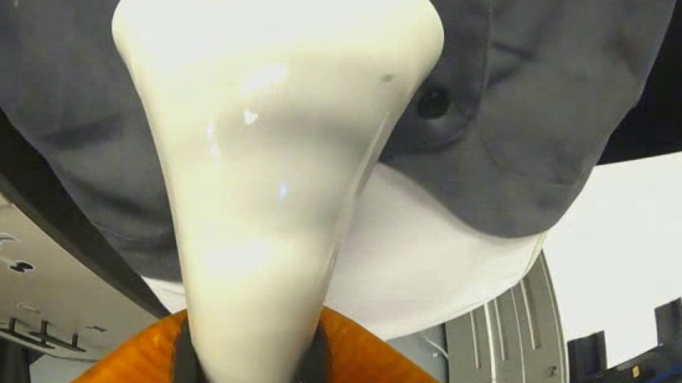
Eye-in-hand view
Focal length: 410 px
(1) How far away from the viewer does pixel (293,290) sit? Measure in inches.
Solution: Maybe 4.4 inches.
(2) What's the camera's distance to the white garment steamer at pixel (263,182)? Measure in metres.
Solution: Approximately 0.110 metres.
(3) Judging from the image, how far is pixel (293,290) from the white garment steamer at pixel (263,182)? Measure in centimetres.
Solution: approx 3.6 centimetres
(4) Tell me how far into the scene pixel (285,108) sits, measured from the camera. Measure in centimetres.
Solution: I'd say 10.8 centimetres.
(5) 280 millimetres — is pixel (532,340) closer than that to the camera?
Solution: No
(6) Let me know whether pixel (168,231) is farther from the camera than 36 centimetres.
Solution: No
